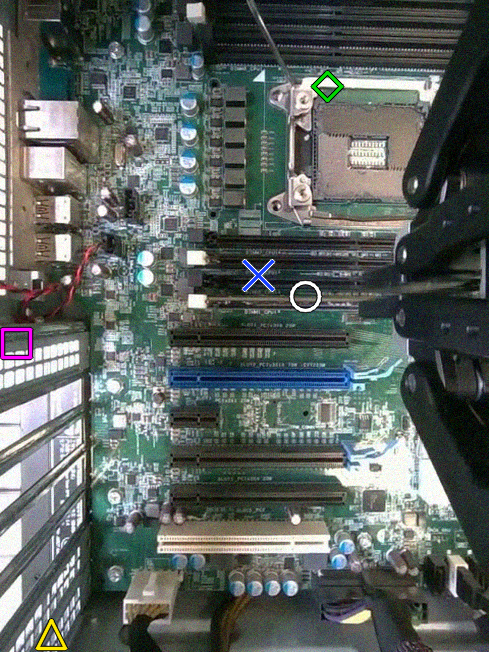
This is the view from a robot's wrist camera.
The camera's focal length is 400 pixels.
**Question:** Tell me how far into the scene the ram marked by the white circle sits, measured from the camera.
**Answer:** 8.0in

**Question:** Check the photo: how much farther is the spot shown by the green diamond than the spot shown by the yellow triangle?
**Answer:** 1.5in

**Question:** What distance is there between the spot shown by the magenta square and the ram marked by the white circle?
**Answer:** 5.1in

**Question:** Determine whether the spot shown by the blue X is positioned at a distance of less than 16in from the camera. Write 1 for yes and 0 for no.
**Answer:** 1

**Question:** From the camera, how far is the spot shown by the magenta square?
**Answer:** 5.4in

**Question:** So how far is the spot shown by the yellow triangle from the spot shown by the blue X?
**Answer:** 7.1in

